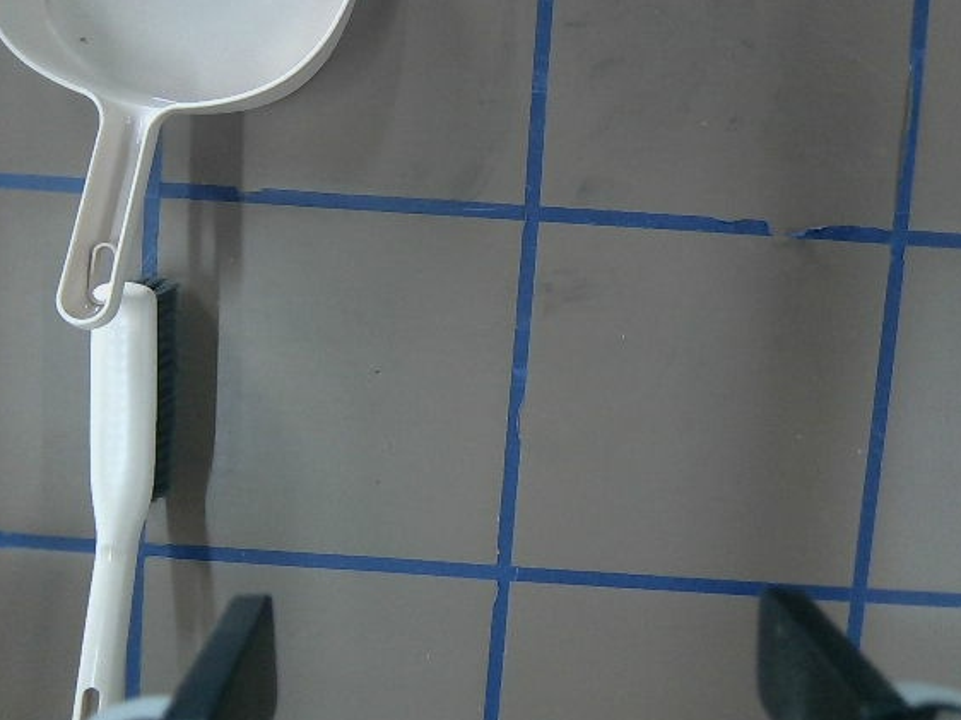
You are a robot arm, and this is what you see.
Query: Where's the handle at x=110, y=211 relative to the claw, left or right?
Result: Left, I think.
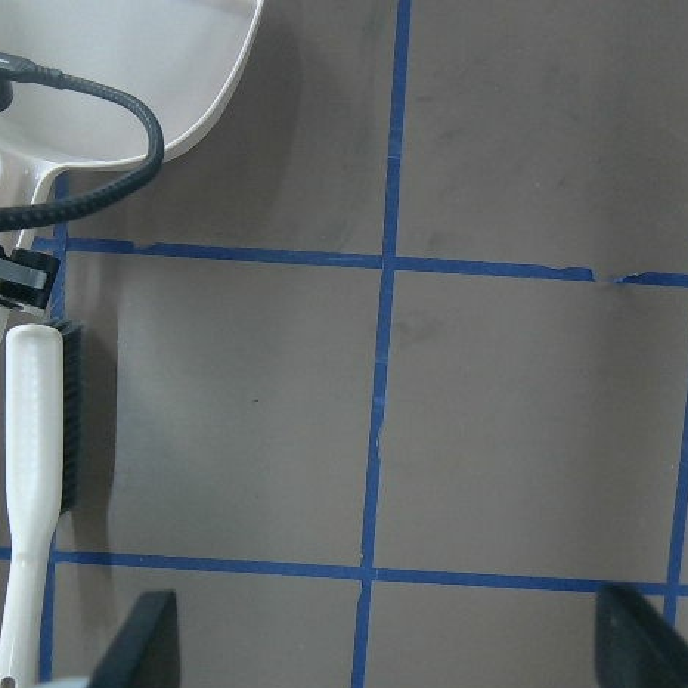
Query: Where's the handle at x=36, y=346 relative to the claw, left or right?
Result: Left, I think.
